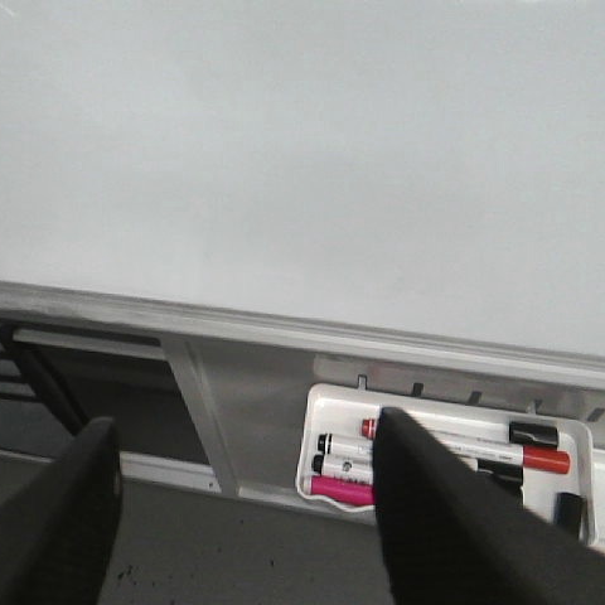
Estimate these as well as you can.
**Looking down the gripper's axis, how far ahead of the tips is the white tray located at 337,409 in centimeters?**
31.0

**How far forward of the tool tip is the marker located at 348,492, along the tool axis in centimeters?**
25.9

**Should the gripper go up or down in the onboard camera view so it's aimed squarely at the marker located at 348,492?**
down

**What translation, sideways and vertical only, points the jaws at the whiteboard located at 412,167 in centimeters? Use signs: + is right and up.**
[8.1, 2.1]

**Report the distance the whiteboard located at 412,167 lies ahead of the fingertips along the gripper's heading. (Unit: centimeters)**
20.0

**Sideways move to line up with the marker located at 348,492, please. (Unit: centimeters) Count right as positive.**
7.4

